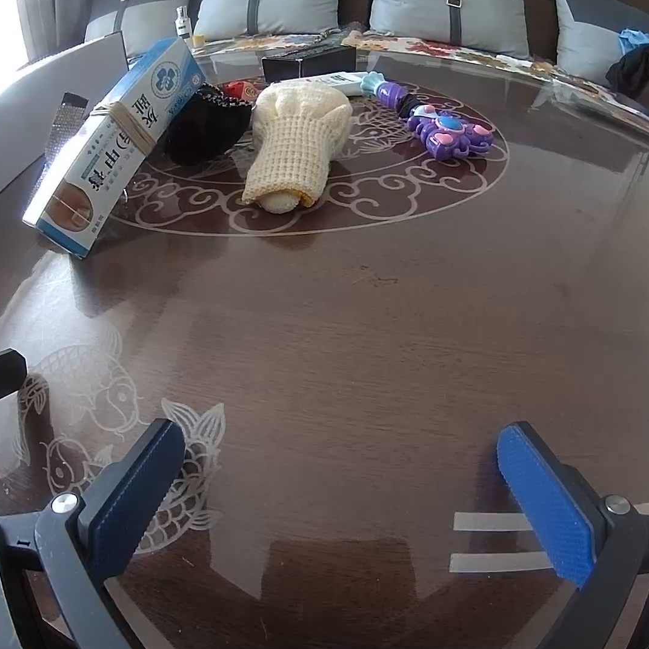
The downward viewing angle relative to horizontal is 52°.
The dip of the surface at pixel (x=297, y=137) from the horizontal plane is 19°.
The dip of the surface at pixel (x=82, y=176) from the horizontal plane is 87°.
